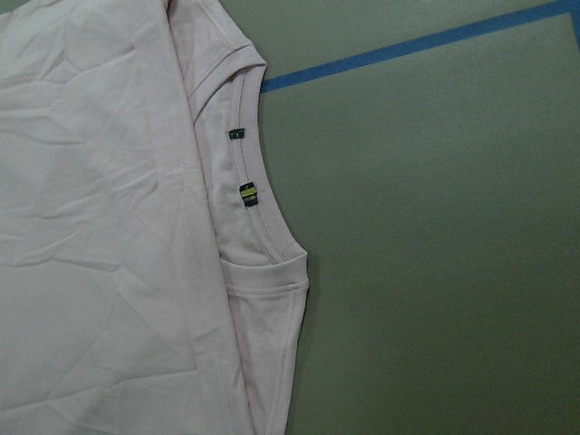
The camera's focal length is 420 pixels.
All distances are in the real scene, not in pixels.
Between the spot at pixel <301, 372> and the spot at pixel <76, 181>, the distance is 249 millimetres.
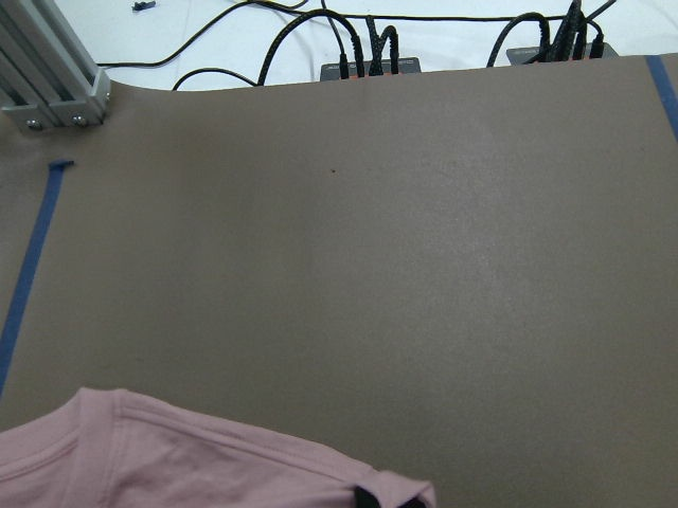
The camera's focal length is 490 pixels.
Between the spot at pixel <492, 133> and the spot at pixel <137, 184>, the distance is 231 millimetres.
